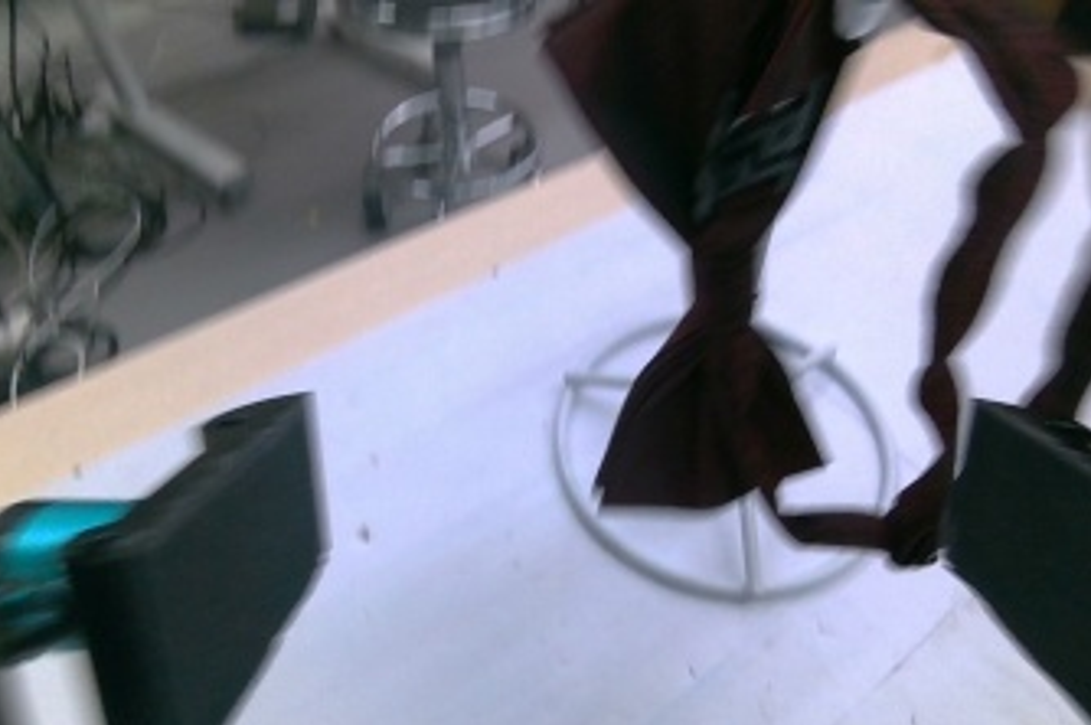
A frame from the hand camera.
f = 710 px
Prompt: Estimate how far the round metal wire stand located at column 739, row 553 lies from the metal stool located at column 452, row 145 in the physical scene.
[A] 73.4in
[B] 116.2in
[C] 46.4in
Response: C

